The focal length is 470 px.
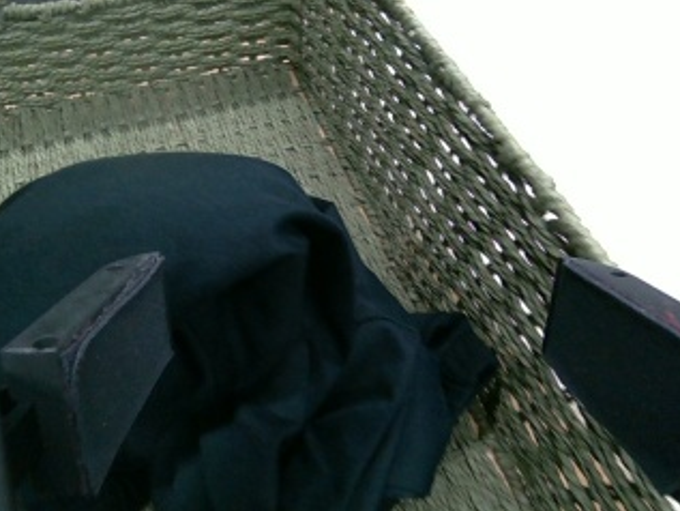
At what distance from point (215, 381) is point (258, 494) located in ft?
0.112

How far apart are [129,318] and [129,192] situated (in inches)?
2.47

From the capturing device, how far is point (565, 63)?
385 mm

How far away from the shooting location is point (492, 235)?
0.177 meters

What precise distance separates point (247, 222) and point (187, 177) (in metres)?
0.028

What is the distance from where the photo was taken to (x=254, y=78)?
0.322 m

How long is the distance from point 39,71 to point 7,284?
0.223 metres

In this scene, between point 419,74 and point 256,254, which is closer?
point 256,254

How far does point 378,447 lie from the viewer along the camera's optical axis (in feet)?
0.499

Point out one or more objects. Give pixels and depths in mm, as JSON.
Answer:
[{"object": "green woven basket", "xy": [434, 159], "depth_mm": 199}]

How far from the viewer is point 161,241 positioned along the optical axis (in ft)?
0.354

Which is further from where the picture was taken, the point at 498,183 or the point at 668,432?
the point at 498,183

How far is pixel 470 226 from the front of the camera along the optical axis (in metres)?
0.188

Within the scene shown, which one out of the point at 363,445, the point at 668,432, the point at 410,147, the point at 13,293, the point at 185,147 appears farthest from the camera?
the point at 185,147

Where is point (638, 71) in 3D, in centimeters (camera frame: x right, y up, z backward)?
(24.2, 14.9, -39.2)

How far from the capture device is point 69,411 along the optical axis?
6.0 centimetres

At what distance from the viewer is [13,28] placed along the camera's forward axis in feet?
0.798

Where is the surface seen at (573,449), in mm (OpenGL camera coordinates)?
(83, -69, -170)
